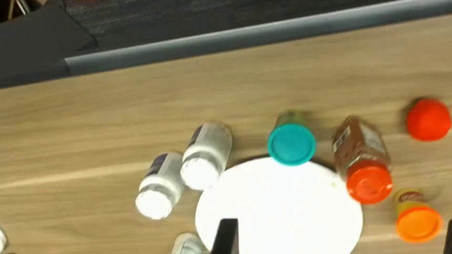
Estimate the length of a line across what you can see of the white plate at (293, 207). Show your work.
Actual size ≈ 22.0 cm
Opposite edges: (196, 211), (361, 229)
Size in the image = sqrt((361 - 196)^2 + (229 - 211)^2) = 166 px
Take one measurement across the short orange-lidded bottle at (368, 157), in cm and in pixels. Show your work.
Actual size ≈ 5.3 cm
Opposite edges: (337, 170), (386, 150)
Size in the image = sqrt((386 - 337)^2 + (170 - 150)^2) = 53 px
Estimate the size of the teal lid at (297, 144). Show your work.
Actual size ≈ 5.1 cm
Opposite edges: (267, 144), (316, 144)
Size in the image = 316 - 267 = 49 px
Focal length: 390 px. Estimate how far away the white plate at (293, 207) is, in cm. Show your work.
Depth = focal length * actual size / size in the image = 390 * 22.0 / 166 = 51.7 cm
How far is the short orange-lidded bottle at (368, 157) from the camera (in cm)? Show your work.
Depth = focal length * actual size / size in the image = 390 * 5.3 / 53 = 39.0 cm
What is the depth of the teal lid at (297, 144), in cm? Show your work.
Depth = focal length * actual size / size in the image = 390 * 5.1 / 49 = 40.6 cm
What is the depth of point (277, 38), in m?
0.433
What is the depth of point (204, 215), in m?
0.513
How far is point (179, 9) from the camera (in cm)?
139.9
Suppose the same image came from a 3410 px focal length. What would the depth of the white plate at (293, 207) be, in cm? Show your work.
Depth = focal length * actual size / size in the image = 3410 * 22.0 / 166 = 451.9 cm
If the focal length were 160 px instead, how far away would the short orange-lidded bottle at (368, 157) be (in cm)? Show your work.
Depth = focal length * actual size / size in the image = 160 * 5.3 / 53 = 16.0 cm
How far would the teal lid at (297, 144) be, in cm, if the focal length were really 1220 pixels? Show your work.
Depth = focal length * actual size / size in the image = 1220 * 5.1 / 49 = 127.0 cm
